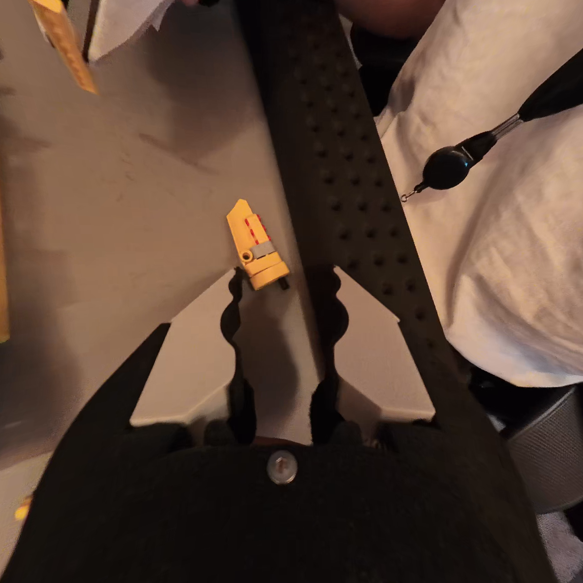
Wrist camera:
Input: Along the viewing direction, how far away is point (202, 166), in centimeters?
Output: The depth is 17.1 centimeters.
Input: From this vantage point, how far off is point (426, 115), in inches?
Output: Maybe 8.6 inches.
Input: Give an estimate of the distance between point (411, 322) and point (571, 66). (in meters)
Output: Estimated: 0.162 meters.
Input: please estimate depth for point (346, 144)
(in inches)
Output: Somewhere near 7.8 inches.
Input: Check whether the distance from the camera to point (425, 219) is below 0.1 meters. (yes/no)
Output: No
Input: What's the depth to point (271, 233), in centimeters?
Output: That's 17.8 centimeters.
